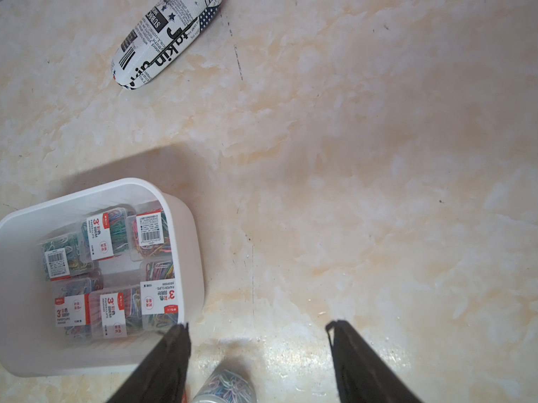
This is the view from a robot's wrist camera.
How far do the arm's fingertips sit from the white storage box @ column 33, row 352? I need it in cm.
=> Looks like 33.9 centimeters.
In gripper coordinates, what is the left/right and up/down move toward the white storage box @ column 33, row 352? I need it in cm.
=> Shift 26.5 centimeters left and 17.8 centimeters down.
